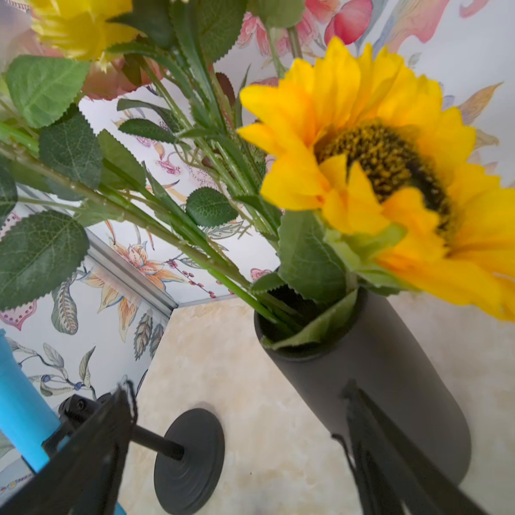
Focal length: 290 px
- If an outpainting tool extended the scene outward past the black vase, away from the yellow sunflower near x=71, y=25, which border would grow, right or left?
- Right
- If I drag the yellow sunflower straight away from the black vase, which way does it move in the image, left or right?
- Left
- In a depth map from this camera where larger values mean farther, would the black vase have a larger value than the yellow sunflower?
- Yes
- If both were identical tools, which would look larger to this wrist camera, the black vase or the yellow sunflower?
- The yellow sunflower
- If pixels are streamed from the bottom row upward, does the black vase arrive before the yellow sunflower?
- Yes
